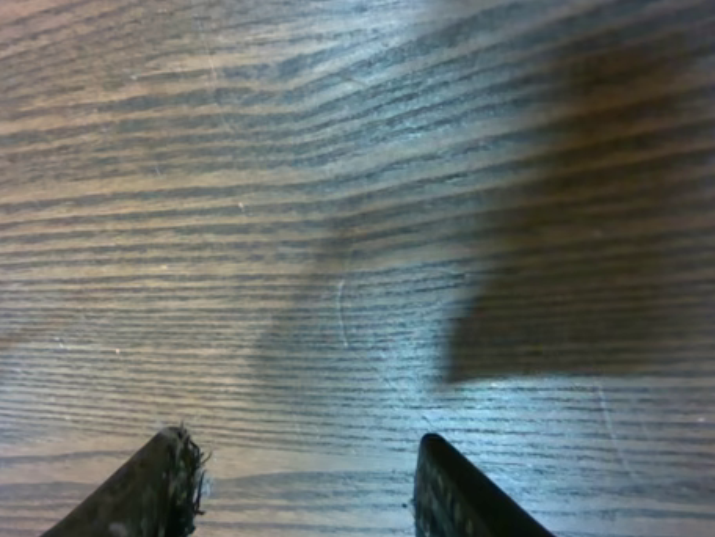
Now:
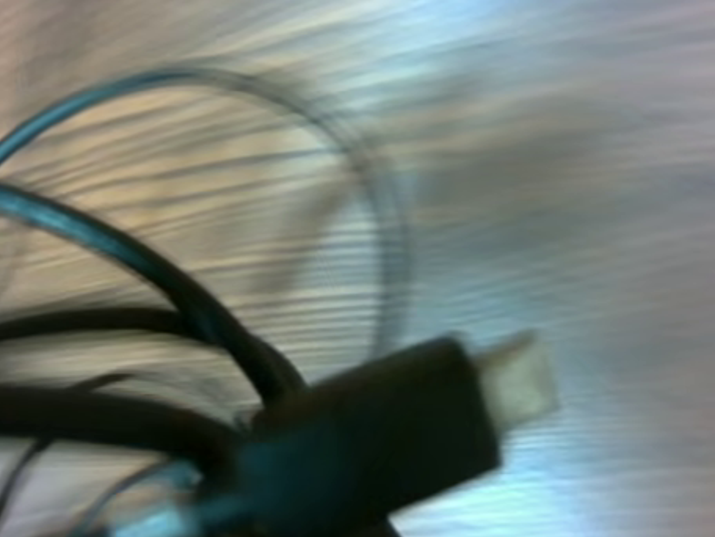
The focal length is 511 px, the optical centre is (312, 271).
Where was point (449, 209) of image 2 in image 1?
[278, 30]
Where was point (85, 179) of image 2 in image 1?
out of view
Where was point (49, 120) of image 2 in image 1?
out of view
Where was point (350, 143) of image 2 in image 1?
out of view
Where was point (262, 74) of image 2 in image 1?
out of view
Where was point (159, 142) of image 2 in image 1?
out of view
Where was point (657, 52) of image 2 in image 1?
out of view
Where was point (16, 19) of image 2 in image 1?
out of view
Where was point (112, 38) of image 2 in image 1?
out of view
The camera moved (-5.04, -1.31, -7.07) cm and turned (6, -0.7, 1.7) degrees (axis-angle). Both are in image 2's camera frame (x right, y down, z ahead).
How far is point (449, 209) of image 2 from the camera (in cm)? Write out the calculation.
Match in image 1: (278, 30)
Lens distortion: small
Without the rotation = (278, 30) rotated by (-6, 0.7, -1.7) degrees = (280, 94)
Shift in x = 280 - 449 = -169 px
Pixels from centre = 280 - 312 = -32 px
Depth = (focal length × move right - pixels from centre × move ahead) / shift = (511 × (-5.04) - (-32) × (-7.07)) / (-169) = (-2575.44 - 226.24) / (-169) = -2801.68 / (-169) = 16.6 cm
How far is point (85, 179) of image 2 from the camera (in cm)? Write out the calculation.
Match in image 1: out of view, so can't triangulate
Depth ≈ 20.9 cm
